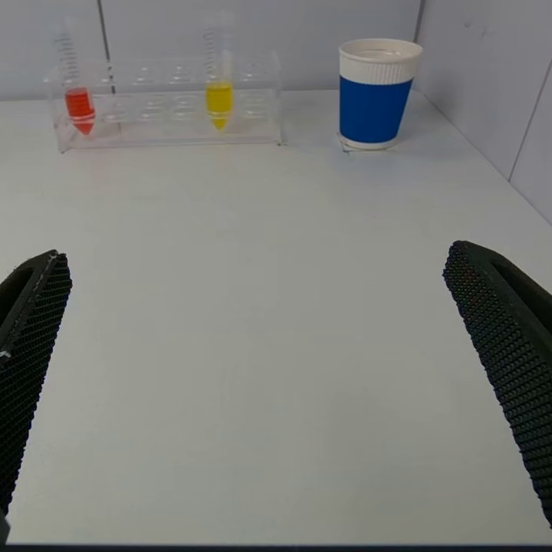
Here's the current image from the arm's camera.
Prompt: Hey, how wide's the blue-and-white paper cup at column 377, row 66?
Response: 6.3 centimetres

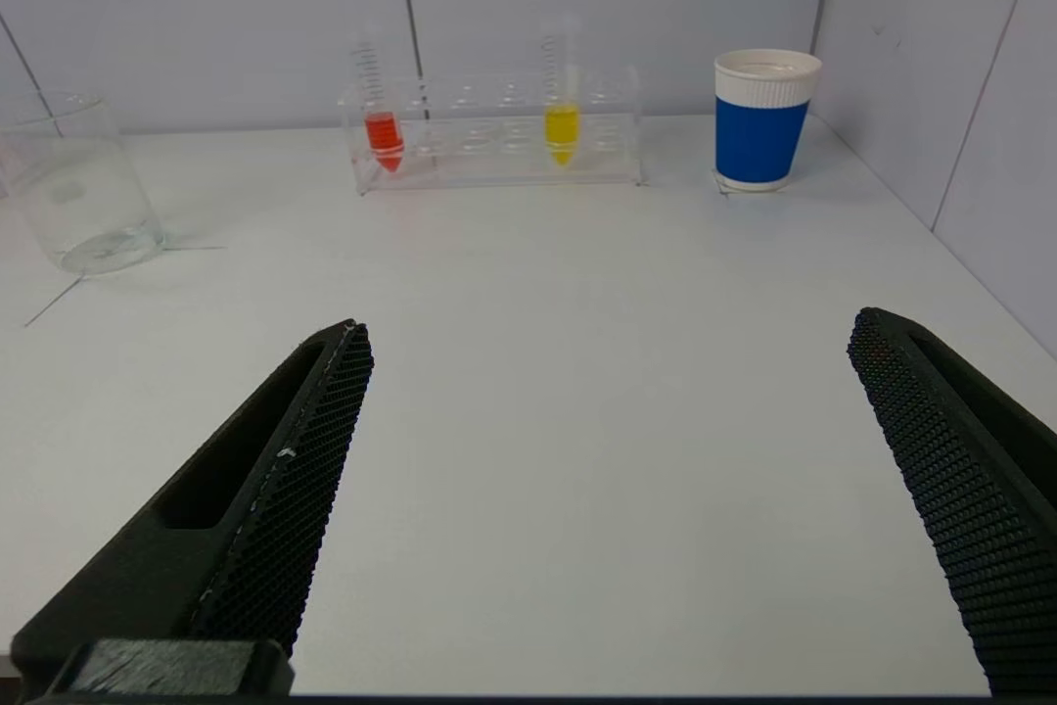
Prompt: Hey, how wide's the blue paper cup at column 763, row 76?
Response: 6.3 centimetres

